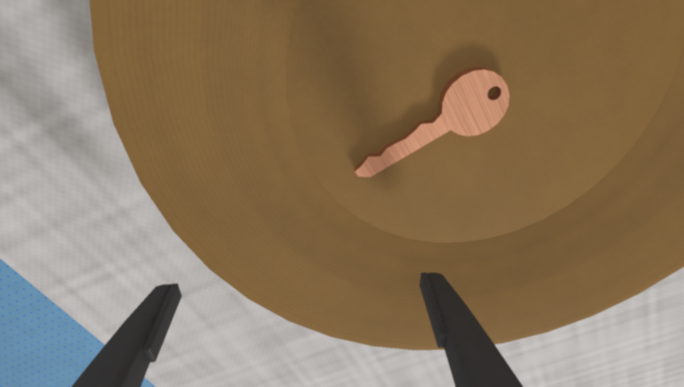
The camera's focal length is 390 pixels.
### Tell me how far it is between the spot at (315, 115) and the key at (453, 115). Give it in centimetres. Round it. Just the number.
4

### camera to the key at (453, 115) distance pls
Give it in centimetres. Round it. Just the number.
11

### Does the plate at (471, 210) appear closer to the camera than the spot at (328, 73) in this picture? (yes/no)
no

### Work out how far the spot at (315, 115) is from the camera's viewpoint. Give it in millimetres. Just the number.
113

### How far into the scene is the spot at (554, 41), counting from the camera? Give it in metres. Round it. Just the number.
0.11

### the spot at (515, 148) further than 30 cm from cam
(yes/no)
no

